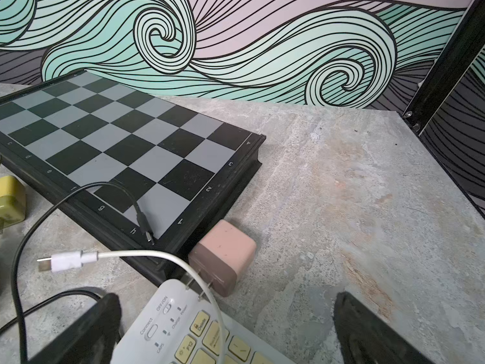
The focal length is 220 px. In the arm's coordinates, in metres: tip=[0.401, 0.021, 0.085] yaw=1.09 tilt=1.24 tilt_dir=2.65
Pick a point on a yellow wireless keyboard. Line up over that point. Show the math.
Yellow wireless keyboard: pixel (169, 345)
Where the gripper would land: (222, 344)
Offset right in the image ≈ -0.038 m
Offset up in the image ≈ -0.001 m
Image right, in the arm's axes = (cos(yaw), sin(yaw)) = (cos(1.09), sin(1.09)) = (0.462, 0.887)
Image up, in the arm's axes = (-sin(yaw), cos(yaw)) = (-0.887, 0.462)
Move = offset right × image right + offset up × image up = -0.038 × (0.462, 0.887) + (-0.001) × (-0.887, 0.462) = (-0.017, -0.034) m
Target = tip + move = (0.401, 0.021) + (-0.017, -0.034) = (0.384, -0.013) m
Distance to move = √((-0.017)² + (-0.034)²) = 0.038 m
Lined up to begin with (within 0.02 m)? 0.038 ≥ 0.02, so no
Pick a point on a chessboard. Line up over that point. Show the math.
Chessboard: pixel (78, 130)
Where the gripper would land: (222, 344)
Offset right in the image ≈ -0.173 m
Offset up in the image ≈ 0.188 m
Image right, in the arm's axes = (cos(yaw), sin(yaw)) = (cos(1.09), sin(1.09)) = (0.462, 0.887)
Image up, in the arm's axes = (-sin(yaw), cos(yaw)) = (-0.887, 0.462)
Move = offset right × image right + offset up × image up = -0.173 × (0.462, 0.887) + 0.188 × (-0.887, 0.462) = (-0.247, -0.067) m
Target = tip + move = (0.401, 0.021) + (-0.247, -0.067) = (0.154, -0.046) m
Distance to move = √((-0.247)² + (-0.067)²) = 0.256 m
Lined up to begin with (within 0.02 m)? 0.256 ≥ 0.02, so no
